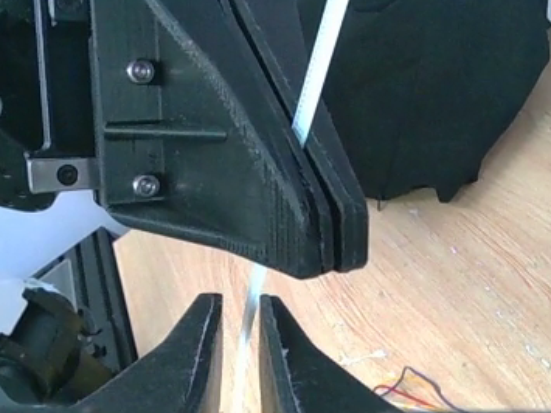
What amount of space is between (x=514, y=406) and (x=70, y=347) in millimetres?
382

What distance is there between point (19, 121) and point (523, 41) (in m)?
0.483

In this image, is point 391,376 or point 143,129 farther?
point 391,376

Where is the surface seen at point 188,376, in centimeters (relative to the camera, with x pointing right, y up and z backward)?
(-1.3, -2.5, -9.0)

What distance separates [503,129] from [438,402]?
264 mm

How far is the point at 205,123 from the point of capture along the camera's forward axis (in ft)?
0.442

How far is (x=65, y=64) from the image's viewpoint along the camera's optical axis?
0.171 meters

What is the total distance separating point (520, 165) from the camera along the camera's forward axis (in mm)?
555

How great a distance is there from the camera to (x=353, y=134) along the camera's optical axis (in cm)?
63.6

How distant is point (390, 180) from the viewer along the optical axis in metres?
0.601

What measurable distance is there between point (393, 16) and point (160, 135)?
0.512 m

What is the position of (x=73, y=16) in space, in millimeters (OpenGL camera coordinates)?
(-52, 49, -158)

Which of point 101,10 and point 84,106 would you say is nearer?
point 101,10

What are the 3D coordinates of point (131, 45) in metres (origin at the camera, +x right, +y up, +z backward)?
(-0.037, 0.041, -0.156)

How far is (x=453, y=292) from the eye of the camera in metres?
0.494

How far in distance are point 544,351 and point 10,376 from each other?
42.6 centimetres

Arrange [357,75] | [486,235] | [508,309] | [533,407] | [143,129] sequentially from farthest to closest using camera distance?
1. [357,75]
2. [486,235]
3. [508,309]
4. [533,407]
5. [143,129]

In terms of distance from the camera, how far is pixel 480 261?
19.79 inches

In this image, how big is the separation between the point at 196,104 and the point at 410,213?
0.466m

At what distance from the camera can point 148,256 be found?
75.7 cm

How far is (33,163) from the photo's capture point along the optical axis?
164 mm

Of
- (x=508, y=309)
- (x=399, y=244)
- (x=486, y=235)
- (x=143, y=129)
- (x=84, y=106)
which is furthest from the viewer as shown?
(x=399, y=244)

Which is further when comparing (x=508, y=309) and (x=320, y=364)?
(x=508, y=309)
